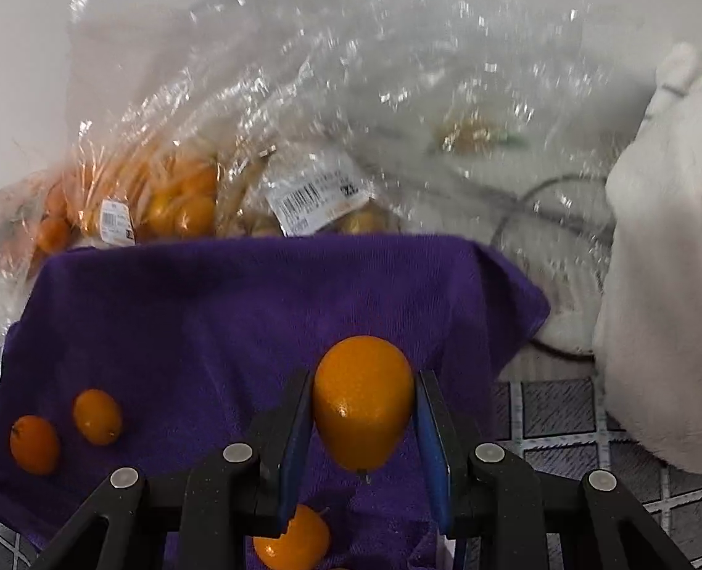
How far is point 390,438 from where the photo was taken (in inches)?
4.03

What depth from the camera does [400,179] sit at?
0.686 ft

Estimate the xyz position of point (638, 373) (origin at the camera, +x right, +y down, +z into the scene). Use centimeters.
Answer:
(12.2, 3.8, 12.5)

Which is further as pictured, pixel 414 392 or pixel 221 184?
pixel 221 184

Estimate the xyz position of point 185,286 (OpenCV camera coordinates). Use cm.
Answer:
(-10.4, 0.1, 22.4)

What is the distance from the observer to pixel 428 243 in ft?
0.588

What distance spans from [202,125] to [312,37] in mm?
107

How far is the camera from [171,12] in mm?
196

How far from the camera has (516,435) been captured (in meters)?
0.156

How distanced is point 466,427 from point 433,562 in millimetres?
89

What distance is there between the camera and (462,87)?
0.681 ft

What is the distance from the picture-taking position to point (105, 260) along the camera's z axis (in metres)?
0.231

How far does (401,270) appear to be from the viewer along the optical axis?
18.4cm

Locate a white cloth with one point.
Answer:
(696, 297)

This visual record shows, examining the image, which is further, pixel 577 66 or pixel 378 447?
pixel 577 66

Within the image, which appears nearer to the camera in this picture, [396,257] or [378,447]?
[378,447]

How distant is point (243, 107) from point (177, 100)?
57 millimetres

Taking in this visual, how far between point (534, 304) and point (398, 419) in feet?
0.339
